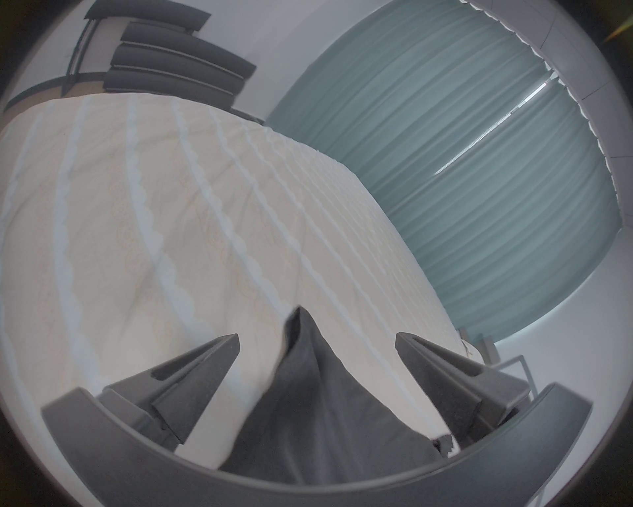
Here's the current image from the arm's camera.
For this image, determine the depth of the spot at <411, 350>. ~7.6cm.
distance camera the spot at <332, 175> ~59.5cm.
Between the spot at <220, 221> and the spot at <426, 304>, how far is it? ~73.6cm.
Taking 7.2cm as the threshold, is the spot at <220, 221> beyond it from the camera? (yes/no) Yes.
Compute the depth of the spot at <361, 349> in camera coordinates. ~20.7cm.
